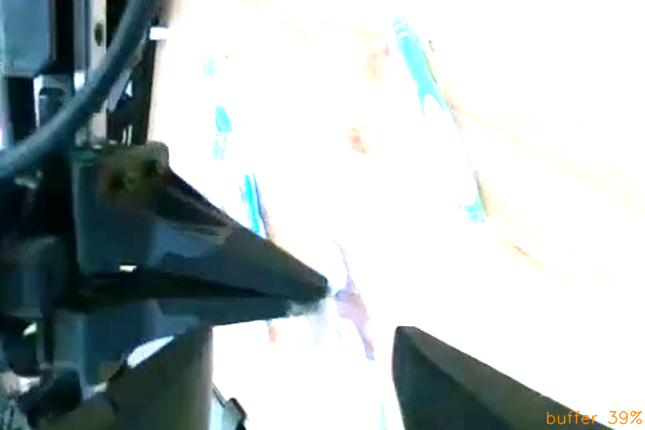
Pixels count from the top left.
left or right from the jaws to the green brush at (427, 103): right
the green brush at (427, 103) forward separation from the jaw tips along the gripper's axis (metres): 0.205
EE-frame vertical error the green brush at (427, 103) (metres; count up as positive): 0.030
